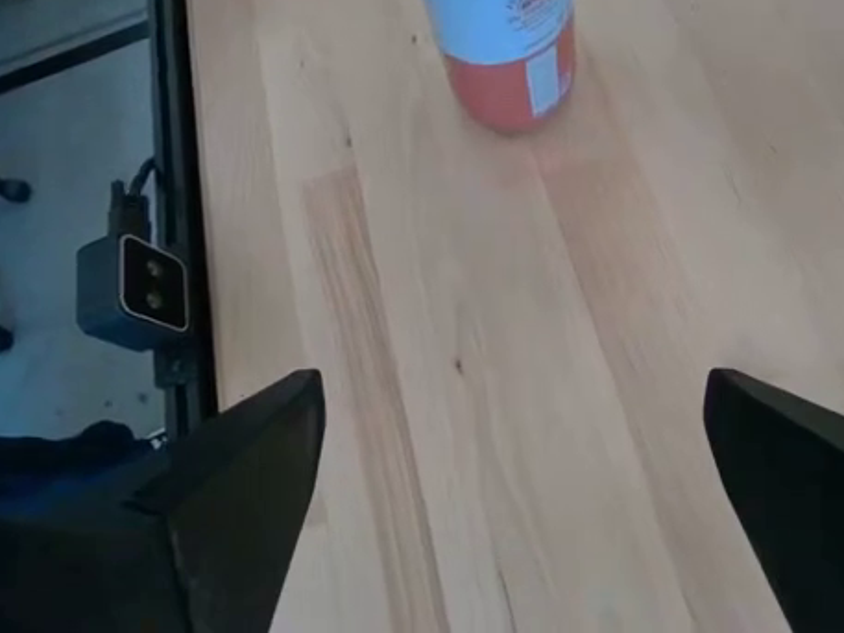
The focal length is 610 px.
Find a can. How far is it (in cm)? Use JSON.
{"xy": [499, 8], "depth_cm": 23.4}
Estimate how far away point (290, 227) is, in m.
0.33
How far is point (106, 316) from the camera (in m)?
0.27
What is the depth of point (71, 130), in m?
1.55
